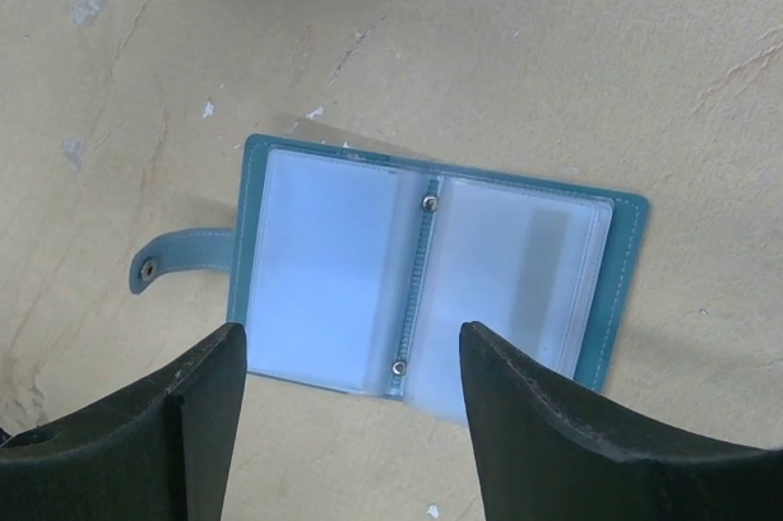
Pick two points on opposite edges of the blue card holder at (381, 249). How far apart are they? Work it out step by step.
Physical span ~ 19.1 cm
Edges: (150, 243), (619, 319)
Span in the image = sqrt((619 - 150)**2 + (319 - 243)**2) = 475 px
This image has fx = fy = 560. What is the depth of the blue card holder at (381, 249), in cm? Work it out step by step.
Distance from the camera = focal length * physical span / span in the image = 560 * 19.1 / 475 = 22.5 cm
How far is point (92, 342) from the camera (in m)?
0.301
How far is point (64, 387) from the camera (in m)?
0.313
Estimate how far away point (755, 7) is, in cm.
18.4
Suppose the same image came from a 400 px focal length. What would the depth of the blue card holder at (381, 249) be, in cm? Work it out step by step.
Distance from the camera = focal length * physical span / span in the image = 400 * 19.1 / 475 = 16.1 cm
